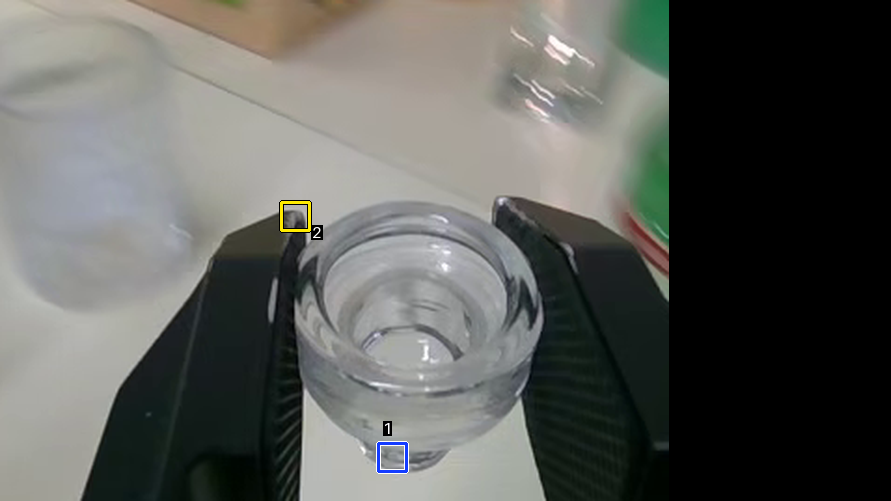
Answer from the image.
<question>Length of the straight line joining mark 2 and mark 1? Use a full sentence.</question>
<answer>A string stretched from mark 2 to mark 1 would measure 0.031 m.</answer>
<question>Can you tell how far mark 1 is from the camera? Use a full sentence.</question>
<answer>Judging by eye, mark 1 is 0.090 m from the camera.</answer>
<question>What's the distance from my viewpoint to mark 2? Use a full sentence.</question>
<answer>The depth at mark 2 is 0.091 m.</answer>
